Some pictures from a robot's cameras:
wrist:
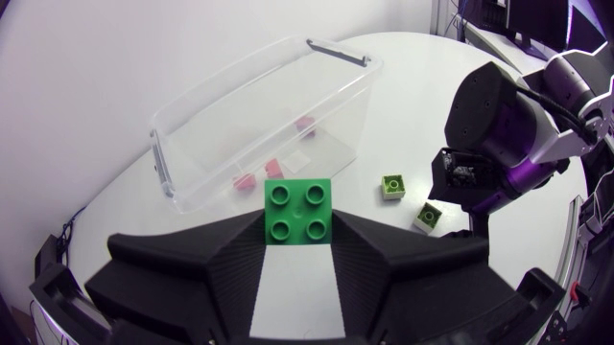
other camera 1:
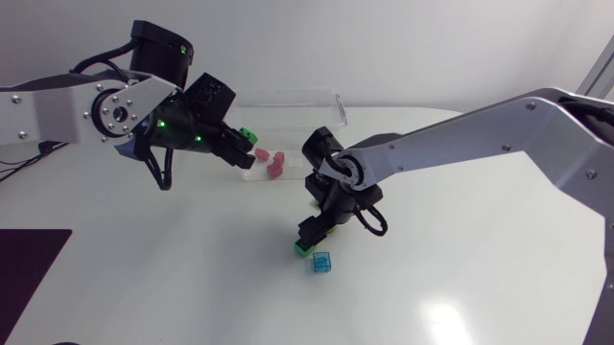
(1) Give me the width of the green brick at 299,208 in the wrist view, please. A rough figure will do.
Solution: 32 millimeters
